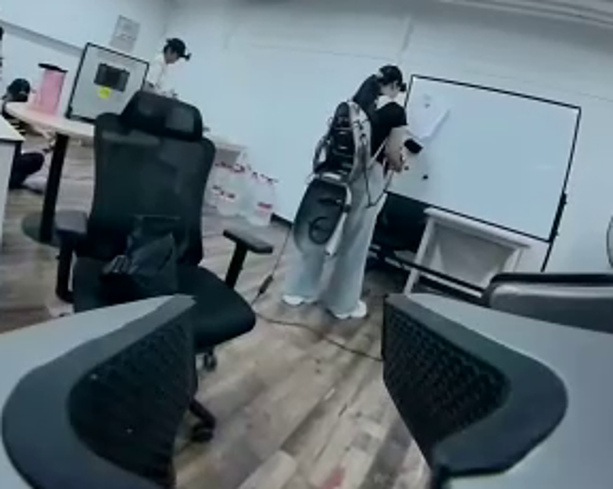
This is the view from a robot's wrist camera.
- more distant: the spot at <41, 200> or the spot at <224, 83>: The spot at <224, 83>
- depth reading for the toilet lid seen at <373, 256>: No toilet lid in this image
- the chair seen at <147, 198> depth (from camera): 4.0 feet
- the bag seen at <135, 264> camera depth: 2.6 feet
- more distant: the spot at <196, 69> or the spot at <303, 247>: The spot at <196, 69>
